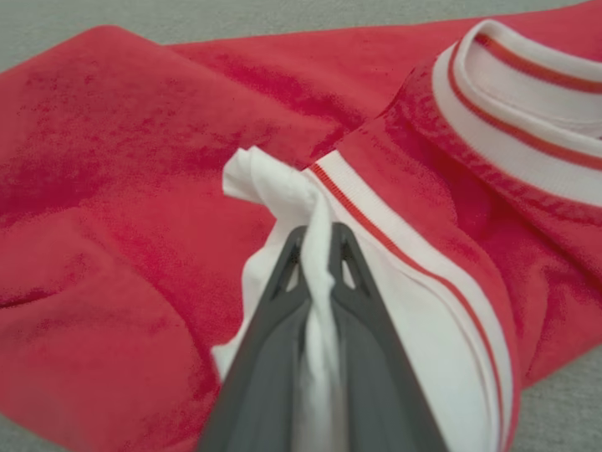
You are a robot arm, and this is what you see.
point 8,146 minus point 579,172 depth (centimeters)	5
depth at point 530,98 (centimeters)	11
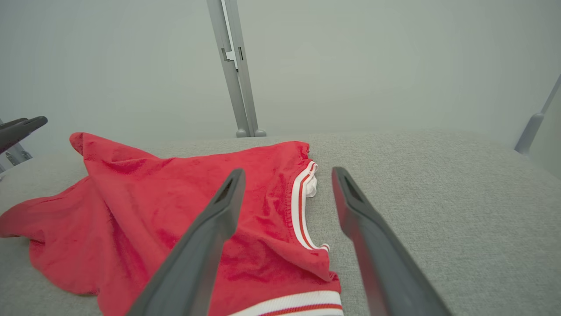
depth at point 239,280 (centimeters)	19
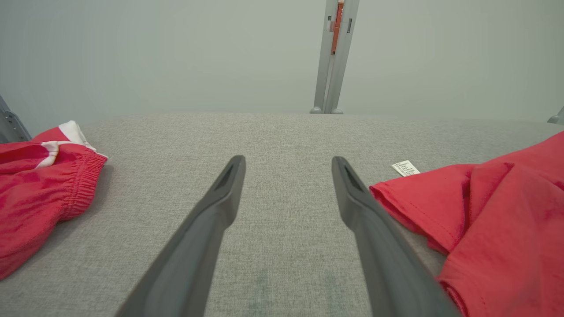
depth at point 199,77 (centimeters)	64
